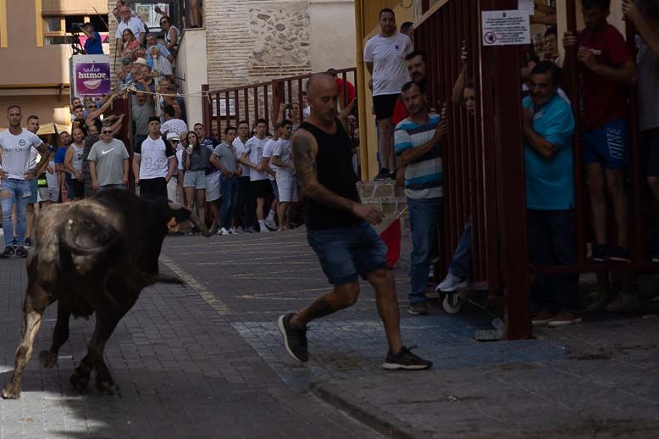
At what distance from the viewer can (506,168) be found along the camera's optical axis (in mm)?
9017

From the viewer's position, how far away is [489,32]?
8916mm

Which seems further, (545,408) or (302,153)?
(302,153)

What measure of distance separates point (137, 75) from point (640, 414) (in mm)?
26292

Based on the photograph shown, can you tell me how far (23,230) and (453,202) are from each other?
31.4 feet

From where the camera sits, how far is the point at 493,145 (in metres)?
9.20

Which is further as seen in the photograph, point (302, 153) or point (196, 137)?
point (196, 137)

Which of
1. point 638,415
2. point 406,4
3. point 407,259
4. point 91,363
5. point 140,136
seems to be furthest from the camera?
point 140,136

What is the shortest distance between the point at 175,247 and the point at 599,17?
12205mm

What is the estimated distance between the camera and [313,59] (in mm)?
35781

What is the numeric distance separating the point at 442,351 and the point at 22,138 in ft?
36.8

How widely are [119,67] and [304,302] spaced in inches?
960

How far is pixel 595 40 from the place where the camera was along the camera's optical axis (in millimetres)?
9294

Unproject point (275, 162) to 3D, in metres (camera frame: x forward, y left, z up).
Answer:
(23.27, 0.88, 0.94)

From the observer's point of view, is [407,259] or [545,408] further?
[407,259]

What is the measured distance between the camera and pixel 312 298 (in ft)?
40.8

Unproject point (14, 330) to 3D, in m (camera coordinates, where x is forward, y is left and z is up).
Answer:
(11.06, 2.44, -0.85)

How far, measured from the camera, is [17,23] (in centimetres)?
5579

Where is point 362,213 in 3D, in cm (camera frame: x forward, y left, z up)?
(807, -19, 3)

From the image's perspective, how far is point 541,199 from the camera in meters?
9.30

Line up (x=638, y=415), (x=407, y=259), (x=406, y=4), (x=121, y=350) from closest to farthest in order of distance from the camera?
(x=638, y=415) → (x=121, y=350) → (x=407, y=259) → (x=406, y=4)

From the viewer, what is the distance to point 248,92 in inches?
1316

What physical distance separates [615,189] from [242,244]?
38.0ft
